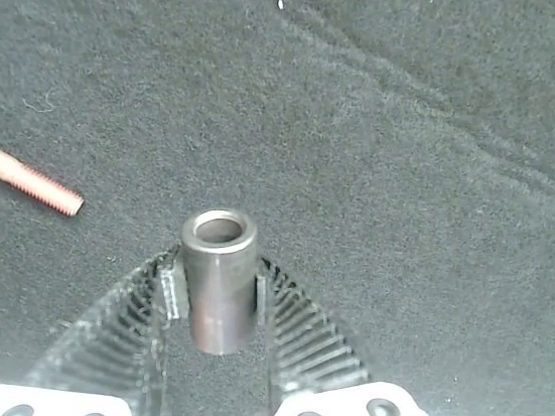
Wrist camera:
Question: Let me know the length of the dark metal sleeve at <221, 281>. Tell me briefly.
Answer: I'd put the dark metal sleeve at <221, 281> at 41 mm.

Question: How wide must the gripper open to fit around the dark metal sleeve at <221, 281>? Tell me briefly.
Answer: About 18 mm, judging by the image.

